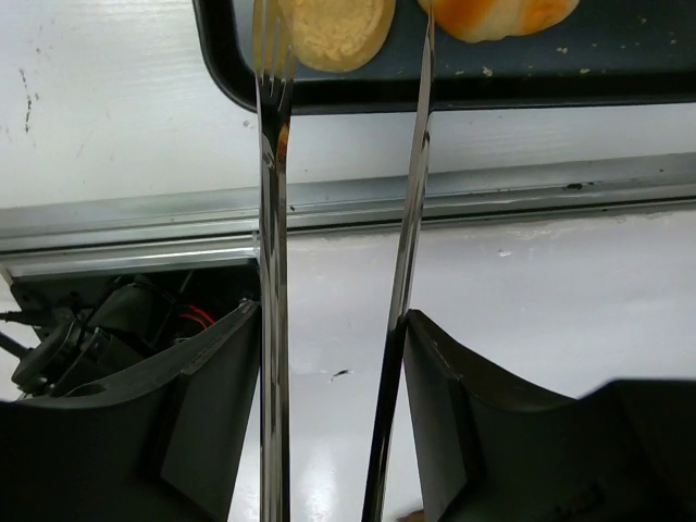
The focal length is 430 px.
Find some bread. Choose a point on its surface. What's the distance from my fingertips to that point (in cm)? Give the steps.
Where the fingertips would meet: pixel (330, 312), depth ≈ 14.9 cm
Bread: pixel (472, 21), depth ≈ 21.7 cm
Ahead = object depth − fingertip depth = 21.7 − 14.9 = 6.8 cm
Right of the fingertips ≈ 7.0 cm
Down from the fingertips ≈ -14.2 cm
Total distance = √(ahead² + right² + down²) = √(6.8² + 7.0² + (-14.2)²) = 17.2 cm
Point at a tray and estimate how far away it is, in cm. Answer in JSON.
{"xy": [620, 51], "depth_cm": 26.6}
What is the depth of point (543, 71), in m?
0.270
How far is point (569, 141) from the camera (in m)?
0.298
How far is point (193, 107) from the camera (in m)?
0.276
